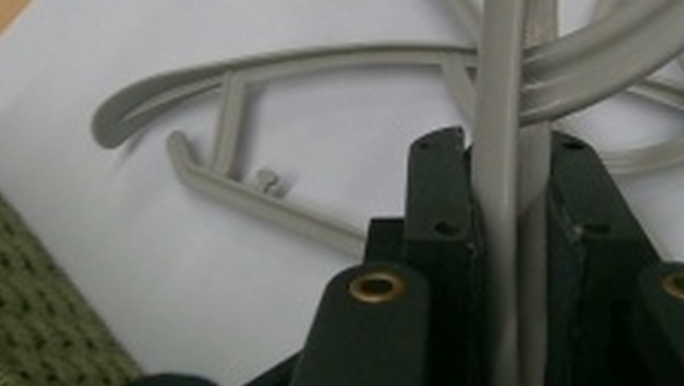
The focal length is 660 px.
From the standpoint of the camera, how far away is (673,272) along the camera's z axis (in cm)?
7.0

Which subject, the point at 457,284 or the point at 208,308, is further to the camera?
the point at 208,308

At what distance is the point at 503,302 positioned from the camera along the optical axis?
8.6 centimetres

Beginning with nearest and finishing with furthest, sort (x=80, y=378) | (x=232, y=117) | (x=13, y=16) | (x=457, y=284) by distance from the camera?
1. (x=457, y=284)
2. (x=80, y=378)
3. (x=232, y=117)
4. (x=13, y=16)

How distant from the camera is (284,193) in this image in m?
0.294

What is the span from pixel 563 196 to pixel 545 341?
0.064 ft

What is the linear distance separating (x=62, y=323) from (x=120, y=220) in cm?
5.9

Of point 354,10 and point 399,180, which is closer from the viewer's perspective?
point 399,180

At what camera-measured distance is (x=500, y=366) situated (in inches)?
3.38

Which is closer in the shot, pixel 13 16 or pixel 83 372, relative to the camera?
pixel 83 372

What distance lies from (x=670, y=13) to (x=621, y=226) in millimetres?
32

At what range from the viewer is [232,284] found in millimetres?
289

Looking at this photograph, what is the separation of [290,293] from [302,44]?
0.119 metres

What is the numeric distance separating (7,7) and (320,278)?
0.307 meters

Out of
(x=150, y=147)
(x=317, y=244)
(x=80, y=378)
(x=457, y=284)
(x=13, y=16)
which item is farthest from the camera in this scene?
(x=13, y=16)

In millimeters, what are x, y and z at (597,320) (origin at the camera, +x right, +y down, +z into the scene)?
(30, 15, 76)

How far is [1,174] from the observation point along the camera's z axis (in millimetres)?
365

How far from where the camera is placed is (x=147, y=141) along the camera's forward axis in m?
0.335

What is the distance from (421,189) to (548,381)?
0.030 meters

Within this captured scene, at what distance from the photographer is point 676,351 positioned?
0.059 m

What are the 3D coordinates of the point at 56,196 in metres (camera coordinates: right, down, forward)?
(-0.139, 0.001, 0.346)

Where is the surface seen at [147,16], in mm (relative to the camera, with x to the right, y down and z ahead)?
(-103, -95, 364)

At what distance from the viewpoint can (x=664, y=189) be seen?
228 mm
